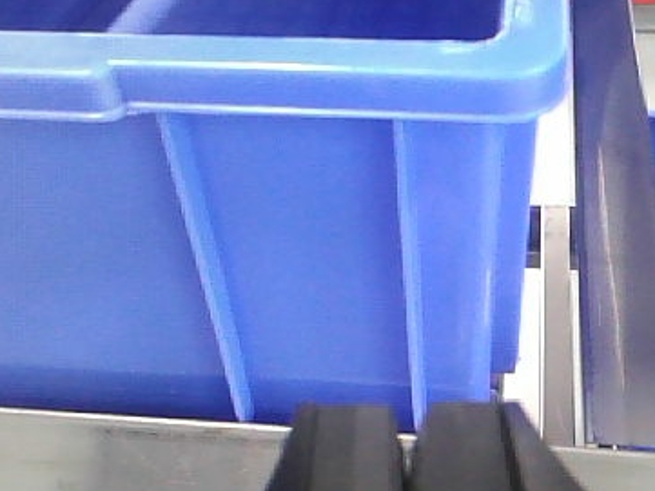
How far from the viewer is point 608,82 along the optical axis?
0.506 metres

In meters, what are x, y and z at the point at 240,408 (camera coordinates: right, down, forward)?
(-0.032, 0.061, 0.340)

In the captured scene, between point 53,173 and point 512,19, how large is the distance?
14.6 centimetres

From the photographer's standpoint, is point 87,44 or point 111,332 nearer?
point 87,44

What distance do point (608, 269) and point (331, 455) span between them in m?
0.303

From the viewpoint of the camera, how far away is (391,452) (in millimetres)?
101

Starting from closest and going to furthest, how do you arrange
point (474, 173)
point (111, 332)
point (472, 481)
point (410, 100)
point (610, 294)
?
point (472, 481) < point (410, 100) < point (474, 173) < point (111, 332) < point (610, 294)

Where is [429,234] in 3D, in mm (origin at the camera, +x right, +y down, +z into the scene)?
(31, -3, 275)

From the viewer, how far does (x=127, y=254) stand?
0.992ft

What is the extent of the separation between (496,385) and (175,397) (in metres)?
0.125

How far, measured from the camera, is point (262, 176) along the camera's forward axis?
27.0 centimetres

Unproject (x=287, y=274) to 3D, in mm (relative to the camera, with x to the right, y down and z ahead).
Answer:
(-13, 10, 297)

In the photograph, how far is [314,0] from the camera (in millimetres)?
663

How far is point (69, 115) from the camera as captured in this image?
0.250 meters

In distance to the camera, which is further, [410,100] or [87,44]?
[87,44]

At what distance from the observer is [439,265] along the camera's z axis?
28.3 centimetres

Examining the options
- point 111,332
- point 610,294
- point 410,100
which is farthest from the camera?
point 610,294

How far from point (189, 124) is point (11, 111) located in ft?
0.154

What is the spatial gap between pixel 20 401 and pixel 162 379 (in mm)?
64

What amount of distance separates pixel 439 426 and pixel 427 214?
166 millimetres

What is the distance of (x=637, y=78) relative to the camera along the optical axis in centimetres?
50.7

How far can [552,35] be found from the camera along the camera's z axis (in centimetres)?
23.0

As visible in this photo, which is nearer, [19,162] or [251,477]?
[19,162]
